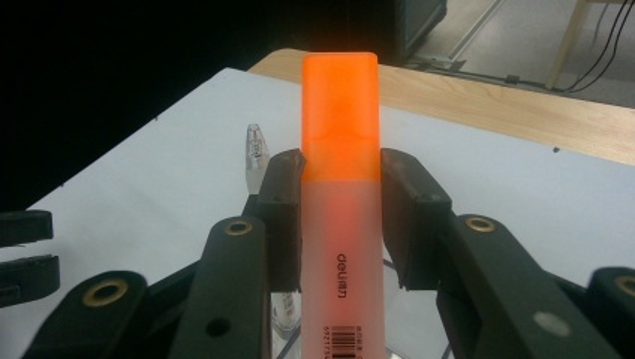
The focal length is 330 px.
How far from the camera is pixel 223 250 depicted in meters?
0.065

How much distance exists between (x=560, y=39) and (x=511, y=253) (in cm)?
205.2

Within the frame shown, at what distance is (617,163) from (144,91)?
0.891m

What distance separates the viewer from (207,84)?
1.438ft

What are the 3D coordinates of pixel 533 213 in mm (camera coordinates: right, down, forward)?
(149, 23, 223)

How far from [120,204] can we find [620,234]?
394mm

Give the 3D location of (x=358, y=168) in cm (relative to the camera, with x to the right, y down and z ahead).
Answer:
(1.3, -0.3, 10.0)

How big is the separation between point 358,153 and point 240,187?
21.1cm

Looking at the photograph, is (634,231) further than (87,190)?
No

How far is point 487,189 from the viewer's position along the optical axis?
0.243 m

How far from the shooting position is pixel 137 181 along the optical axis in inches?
12.95

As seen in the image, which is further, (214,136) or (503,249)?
(214,136)

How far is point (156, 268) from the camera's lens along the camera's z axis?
9.94 inches

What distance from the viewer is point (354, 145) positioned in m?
0.102

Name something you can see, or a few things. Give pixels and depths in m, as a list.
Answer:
- highlighter [340,150]: 0.102 m

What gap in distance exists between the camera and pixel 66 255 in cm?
27.8

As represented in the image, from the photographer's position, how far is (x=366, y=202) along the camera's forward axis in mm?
98

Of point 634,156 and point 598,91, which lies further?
point 598,91
